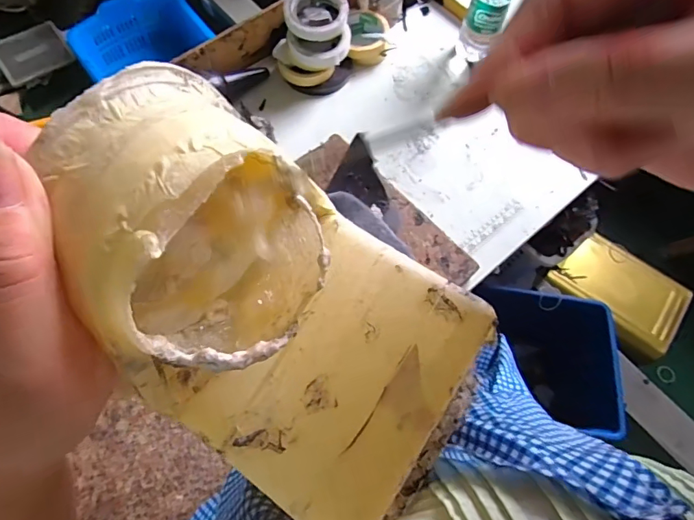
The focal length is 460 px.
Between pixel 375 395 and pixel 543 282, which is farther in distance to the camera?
pixel 543 282

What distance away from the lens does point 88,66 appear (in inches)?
56.38

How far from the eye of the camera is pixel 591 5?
4.91 inches

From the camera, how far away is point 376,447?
0.512 ft

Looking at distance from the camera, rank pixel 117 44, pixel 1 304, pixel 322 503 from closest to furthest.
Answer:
1. pixel 1 304
2. pixel 322 503
3. pixel 117 44

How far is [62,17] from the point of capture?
164.8cm

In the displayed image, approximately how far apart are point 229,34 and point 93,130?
2.292ft

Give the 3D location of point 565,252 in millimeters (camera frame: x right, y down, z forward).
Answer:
(470, -18, 991)

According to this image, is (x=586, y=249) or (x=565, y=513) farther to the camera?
(x=586, y=249)

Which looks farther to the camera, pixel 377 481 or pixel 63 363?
pixel 377 481

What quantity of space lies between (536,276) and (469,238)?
0.57m

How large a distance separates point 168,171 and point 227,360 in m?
0.06

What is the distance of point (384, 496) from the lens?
0.15m

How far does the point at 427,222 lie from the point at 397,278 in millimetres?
491

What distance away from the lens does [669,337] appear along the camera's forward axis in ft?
3.86

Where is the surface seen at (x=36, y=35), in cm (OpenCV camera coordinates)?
(-108.5, -78.5, 154.4)

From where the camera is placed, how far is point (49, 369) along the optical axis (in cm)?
11.2

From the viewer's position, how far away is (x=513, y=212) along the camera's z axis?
2.294ft

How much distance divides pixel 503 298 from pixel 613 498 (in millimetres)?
966

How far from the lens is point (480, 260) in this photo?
0.67 metres

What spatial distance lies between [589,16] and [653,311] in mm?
1273

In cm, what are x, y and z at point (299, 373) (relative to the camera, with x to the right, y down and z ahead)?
(-1.7, 4.1, 16.8)

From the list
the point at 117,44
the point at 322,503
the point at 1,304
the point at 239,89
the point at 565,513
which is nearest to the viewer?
the point at 1,304
